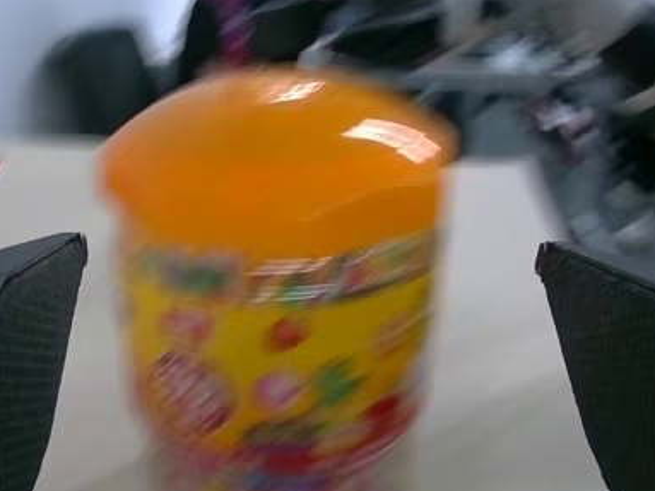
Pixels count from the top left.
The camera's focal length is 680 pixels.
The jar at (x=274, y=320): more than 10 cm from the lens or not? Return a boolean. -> true
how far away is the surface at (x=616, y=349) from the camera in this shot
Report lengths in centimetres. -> 8.4 cm
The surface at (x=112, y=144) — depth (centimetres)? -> 25.2 cm
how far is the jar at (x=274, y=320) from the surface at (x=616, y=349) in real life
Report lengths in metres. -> 0.149 m
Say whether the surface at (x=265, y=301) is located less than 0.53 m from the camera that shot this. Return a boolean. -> true
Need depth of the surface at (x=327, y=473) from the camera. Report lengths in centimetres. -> 25.7 cm
